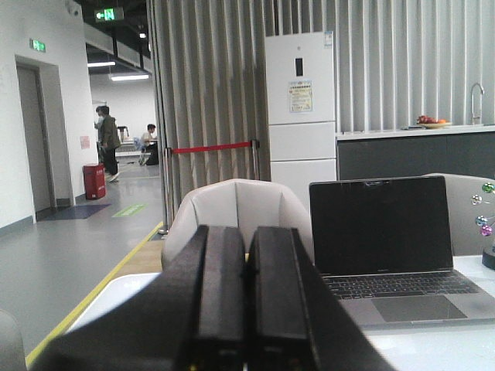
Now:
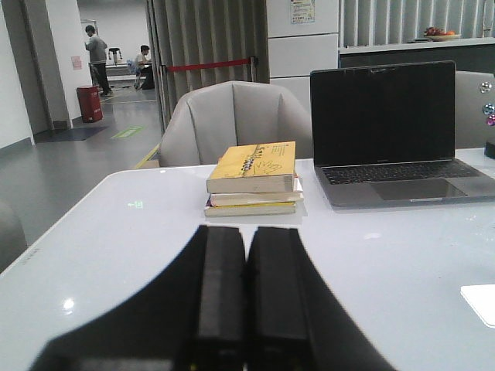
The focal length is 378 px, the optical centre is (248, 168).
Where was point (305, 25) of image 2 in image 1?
[303, 113]
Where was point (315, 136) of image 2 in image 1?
[316, 243]
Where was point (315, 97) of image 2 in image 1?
[314, 207]
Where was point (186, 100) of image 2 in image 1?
[191, 198]
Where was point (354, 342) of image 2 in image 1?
on the gripper
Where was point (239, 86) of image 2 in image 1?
[241, 184]
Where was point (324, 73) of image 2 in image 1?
[322, 185]
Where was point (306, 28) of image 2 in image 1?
[305, 117]
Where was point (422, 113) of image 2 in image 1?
[418, 224]
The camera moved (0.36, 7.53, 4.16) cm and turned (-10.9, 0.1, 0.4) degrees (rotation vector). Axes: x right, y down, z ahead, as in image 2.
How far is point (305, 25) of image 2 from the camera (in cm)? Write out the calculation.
Same point in image 1: (303, 113)
Lens distortion: small
With the camera's turn undone = (303, 113) rotated by (10.9, -0.1, -0.4) degrees = (304, 36)
Parallax in y = 36 - 25 = 11 px
Pixels from centre = 36 - 168 = -132 px
Depth = (focal length * move down - pixels from centre * move ahead) / parallax = (378 * 7.53 - (-132) * 4.16) / 11 = (2846.34 - (-549.12)) / 11 = 3395.46 / 11 = 308.7 cm
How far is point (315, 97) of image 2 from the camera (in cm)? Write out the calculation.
Same point in image 1: (314, 207)
Lens distortion: small
With the camera's turn undone = (314, 207) rotated by (10.9, -0.1, -0.4) degrees = (313, 134)
Parallax in y = 134 - 97 = 37 px
Pixels from centre = 134 - 168 = -34 px
Depth = (focal length * move down - pixels from centre * move ahead) / parallax = (378 * 7.53 - (-34) * 4.16) / 37 = (2846.34 - (-141.44)) / 37 = 2987.78 / 37 = 80.8 cm
